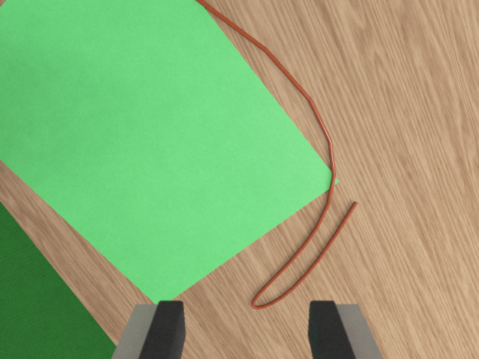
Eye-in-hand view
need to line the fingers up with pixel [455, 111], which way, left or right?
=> right
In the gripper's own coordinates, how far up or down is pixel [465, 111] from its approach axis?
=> up: 36 millimeters
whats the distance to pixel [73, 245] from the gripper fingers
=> roughly 257 millimeters
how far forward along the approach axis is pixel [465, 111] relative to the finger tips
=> roughly 183 millimeters
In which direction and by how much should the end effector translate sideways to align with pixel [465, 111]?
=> right: 168 millimeters
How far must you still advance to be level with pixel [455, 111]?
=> roughly 183 millimeters
